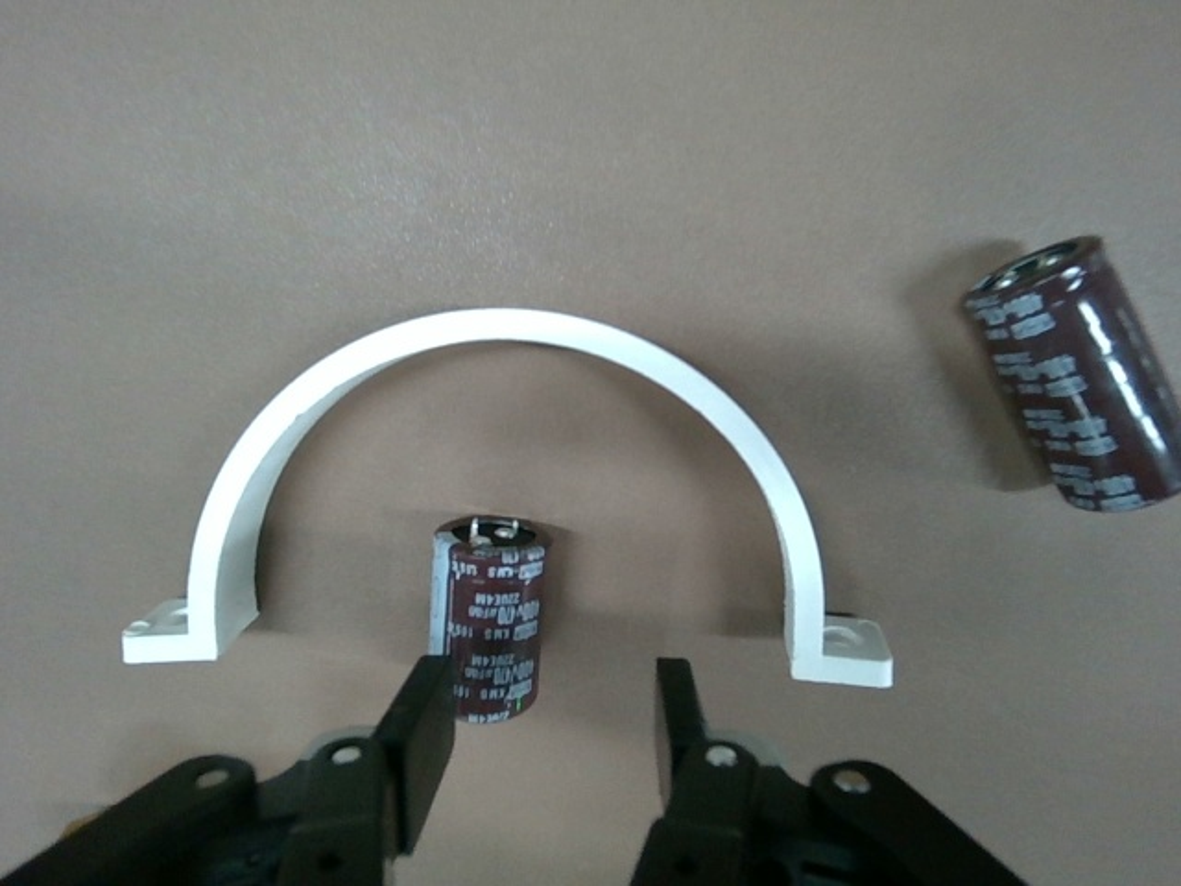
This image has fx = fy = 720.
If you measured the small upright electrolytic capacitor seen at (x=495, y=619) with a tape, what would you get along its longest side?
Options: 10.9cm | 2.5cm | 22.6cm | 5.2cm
5.2cm
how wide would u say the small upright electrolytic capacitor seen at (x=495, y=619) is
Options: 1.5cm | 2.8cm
2.8cm
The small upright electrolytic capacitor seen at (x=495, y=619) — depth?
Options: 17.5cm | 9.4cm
17.5cm
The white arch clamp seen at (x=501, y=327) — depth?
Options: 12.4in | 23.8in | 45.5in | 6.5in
6.5in
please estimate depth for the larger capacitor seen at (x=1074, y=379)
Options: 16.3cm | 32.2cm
16.3cm
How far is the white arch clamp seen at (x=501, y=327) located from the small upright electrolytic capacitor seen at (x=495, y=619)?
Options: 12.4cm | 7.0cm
7.0cm
